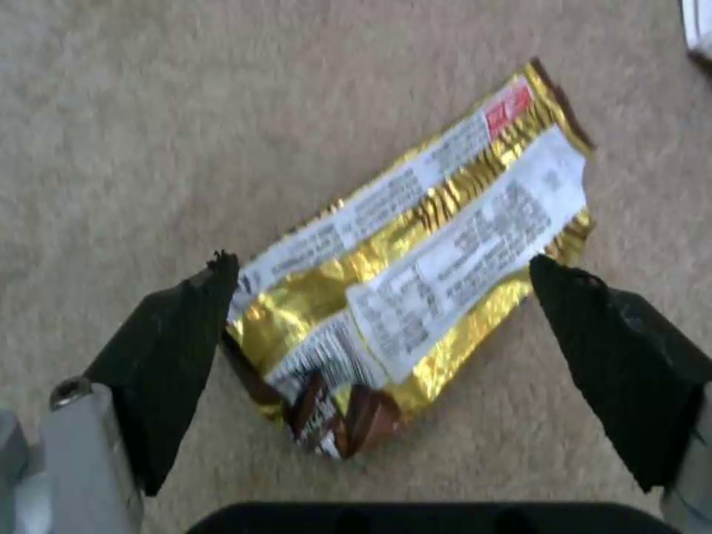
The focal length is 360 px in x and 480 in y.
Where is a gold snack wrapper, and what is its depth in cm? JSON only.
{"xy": [360, 314], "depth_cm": 12.5}
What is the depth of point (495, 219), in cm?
14.9
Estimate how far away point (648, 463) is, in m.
0.078
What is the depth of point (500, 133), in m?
0.165
